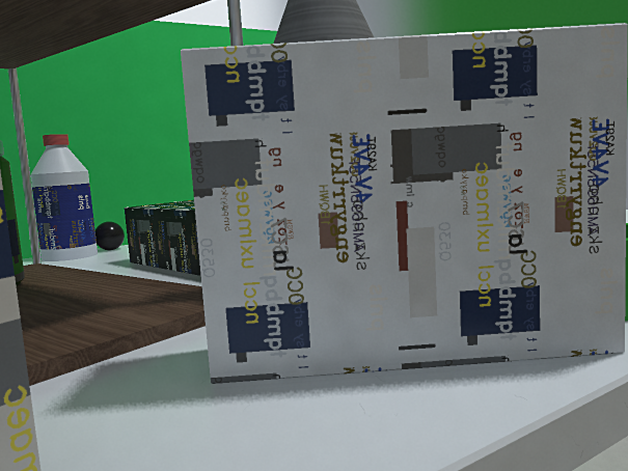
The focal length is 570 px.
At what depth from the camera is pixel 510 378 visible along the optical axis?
10.31 inches

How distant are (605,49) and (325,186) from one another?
0.145 m

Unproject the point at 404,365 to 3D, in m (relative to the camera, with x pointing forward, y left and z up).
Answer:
(0.279, -0.045, -0.064)

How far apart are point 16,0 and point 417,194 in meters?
0.300

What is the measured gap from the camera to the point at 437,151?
0.266 meters

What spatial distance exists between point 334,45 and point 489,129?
3.23 inches

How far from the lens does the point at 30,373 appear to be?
290 mm

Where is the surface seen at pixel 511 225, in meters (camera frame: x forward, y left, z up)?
(0.272, -0.095, 0.005)

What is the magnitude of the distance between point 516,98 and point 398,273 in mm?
99

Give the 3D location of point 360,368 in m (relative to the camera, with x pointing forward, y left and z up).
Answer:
(0.279, -0.023, -0.066)

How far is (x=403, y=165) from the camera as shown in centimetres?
26.6

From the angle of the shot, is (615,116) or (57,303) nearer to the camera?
(615,116)

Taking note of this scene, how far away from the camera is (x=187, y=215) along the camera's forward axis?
1.822 feet

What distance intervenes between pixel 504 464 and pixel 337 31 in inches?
10.98

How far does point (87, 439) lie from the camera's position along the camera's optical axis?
8.96 inches

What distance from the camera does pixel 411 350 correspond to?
0.278 metres

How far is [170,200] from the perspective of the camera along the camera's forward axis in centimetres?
100.0

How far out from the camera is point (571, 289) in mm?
278

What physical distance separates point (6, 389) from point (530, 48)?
25.5 cm
